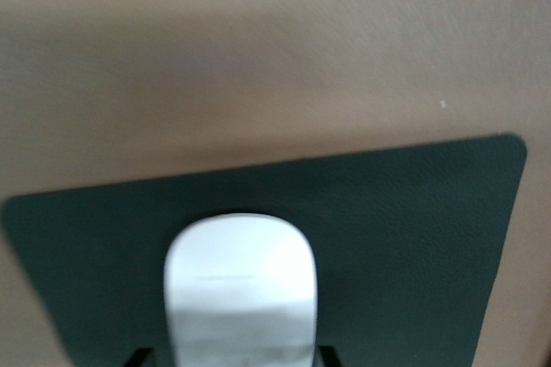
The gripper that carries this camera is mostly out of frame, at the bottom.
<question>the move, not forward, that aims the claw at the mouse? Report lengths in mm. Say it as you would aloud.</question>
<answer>Right two millimetres, up twenty-nine millimetres.</answer>
